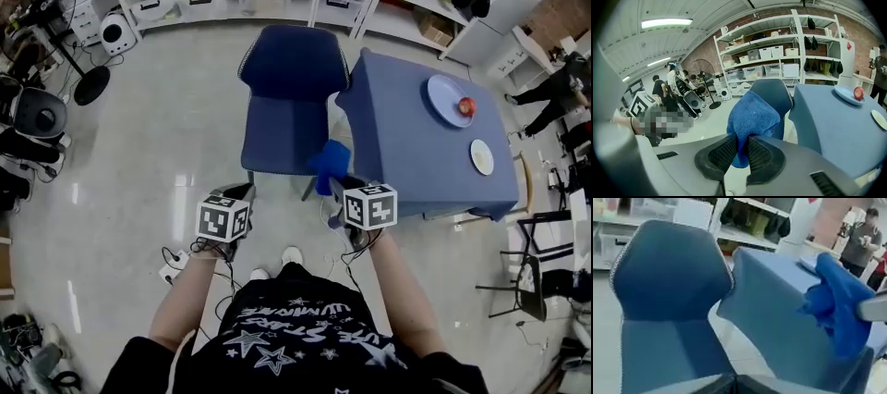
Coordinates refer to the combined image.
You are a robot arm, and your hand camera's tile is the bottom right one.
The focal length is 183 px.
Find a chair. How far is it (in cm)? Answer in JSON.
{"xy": [663, 306], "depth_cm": 72.7}
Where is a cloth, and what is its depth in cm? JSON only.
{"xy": [840, 303], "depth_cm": 22.0}
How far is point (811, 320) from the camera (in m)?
0.49
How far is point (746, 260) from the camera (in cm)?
76.9
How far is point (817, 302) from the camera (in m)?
0.26
